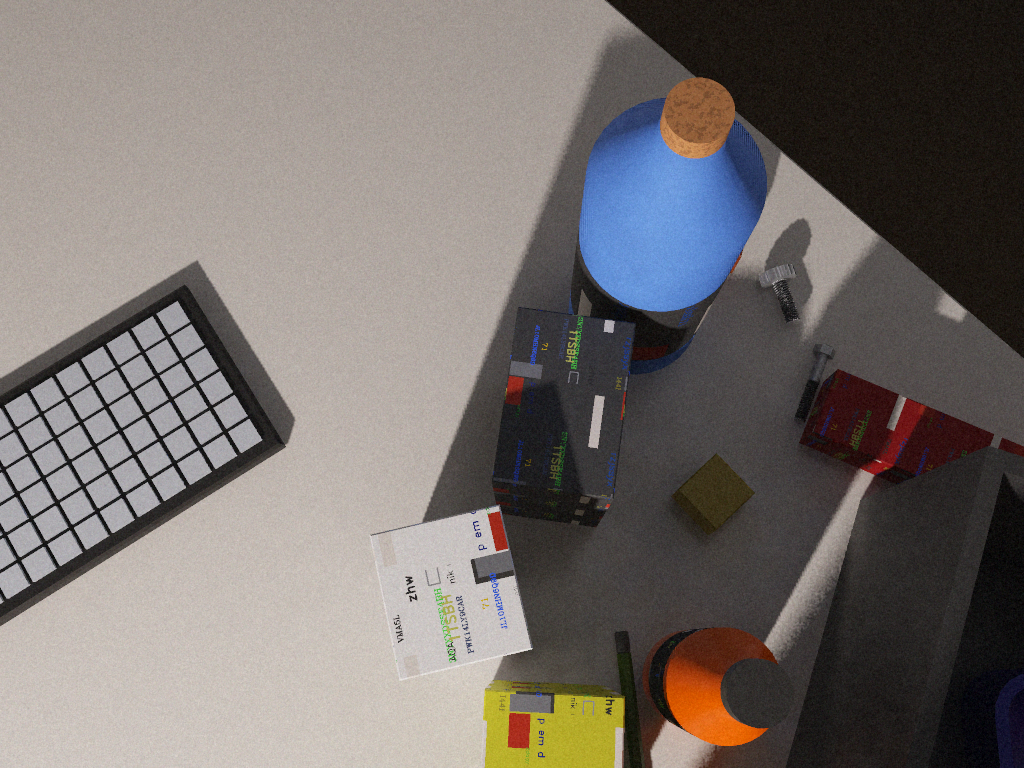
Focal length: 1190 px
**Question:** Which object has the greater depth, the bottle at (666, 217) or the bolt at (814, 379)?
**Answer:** bolt

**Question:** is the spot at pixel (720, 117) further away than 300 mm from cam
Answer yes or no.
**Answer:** Yes

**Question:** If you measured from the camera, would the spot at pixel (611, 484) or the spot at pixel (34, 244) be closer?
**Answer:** spot at pixel (611, 484)

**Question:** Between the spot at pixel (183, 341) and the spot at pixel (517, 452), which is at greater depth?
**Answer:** spot at pixel (183, 341)

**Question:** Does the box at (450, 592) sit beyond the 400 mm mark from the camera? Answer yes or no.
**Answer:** Yes

